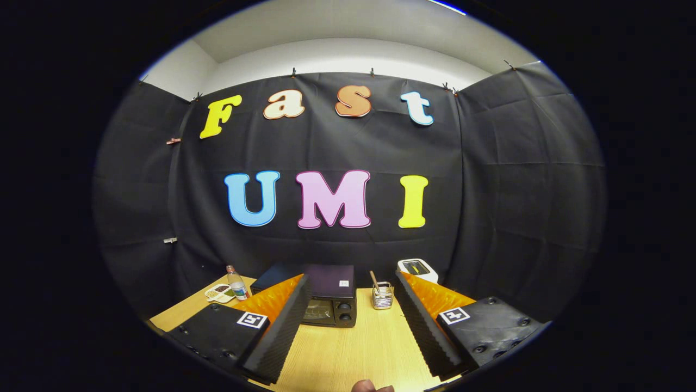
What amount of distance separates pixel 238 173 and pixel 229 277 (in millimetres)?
599

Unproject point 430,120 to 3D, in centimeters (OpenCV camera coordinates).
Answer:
(44.5, -54.0, 84.5)

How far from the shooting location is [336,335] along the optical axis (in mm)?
418

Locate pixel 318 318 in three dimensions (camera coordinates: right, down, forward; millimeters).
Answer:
(-109, 425, 450)

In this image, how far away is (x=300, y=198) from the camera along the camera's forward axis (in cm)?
83.1

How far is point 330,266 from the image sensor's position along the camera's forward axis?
65.4 centimetres

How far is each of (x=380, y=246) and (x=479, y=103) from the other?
115.4 cm

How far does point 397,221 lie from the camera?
34.51 inches

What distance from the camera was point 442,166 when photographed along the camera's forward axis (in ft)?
2.87

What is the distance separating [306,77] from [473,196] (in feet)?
4.09

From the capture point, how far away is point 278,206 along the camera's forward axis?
2.705 ft

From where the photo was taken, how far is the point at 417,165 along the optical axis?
862 mm

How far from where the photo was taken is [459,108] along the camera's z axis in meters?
0.85

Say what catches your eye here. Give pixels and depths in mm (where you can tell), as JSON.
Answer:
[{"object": "toaster oven", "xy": [329, 300], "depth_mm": 431}, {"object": "table", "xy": [348, 348]}]

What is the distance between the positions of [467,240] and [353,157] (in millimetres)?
832

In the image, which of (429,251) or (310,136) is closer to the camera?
(310,136)
